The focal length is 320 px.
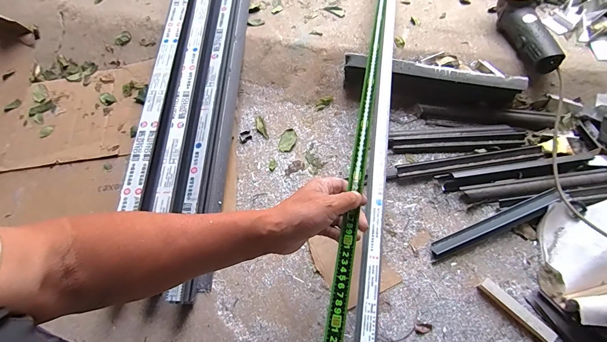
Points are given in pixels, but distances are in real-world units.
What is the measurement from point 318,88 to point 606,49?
64.6 cm

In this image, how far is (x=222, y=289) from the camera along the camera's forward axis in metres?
0.594

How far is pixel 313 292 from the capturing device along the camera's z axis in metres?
0.580

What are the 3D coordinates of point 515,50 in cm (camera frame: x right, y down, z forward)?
(49.4, -27.9, 73.4)

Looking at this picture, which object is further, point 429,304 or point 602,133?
point 602,133

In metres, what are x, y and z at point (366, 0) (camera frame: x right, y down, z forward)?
(0.183, -0.494, 0.913)

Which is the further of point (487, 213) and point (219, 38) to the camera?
point (219, 38)

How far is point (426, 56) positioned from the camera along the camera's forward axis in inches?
29.39

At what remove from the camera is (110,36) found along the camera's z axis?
0.917 m

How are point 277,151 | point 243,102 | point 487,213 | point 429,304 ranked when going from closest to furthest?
point 429,304 → point 487,213 → point 277,151 → point 243,102

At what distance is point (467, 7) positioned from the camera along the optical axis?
85.7cm

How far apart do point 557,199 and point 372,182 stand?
374 millimetres

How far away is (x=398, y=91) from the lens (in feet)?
2.345

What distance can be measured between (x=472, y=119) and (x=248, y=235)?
1.957 ft

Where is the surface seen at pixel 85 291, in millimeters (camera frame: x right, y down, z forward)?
(-206, 114, 298)

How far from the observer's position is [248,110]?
0.798m

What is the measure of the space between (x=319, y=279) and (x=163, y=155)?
1.299 ft

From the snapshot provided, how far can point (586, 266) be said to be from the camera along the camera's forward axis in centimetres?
53.9

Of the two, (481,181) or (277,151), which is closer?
(481,181)

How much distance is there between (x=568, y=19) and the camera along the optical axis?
0.783 m

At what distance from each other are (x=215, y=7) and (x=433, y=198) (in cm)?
69.2

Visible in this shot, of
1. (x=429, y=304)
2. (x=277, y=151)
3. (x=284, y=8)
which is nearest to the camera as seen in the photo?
(x=429, y=304)

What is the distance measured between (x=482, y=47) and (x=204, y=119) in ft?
2.196
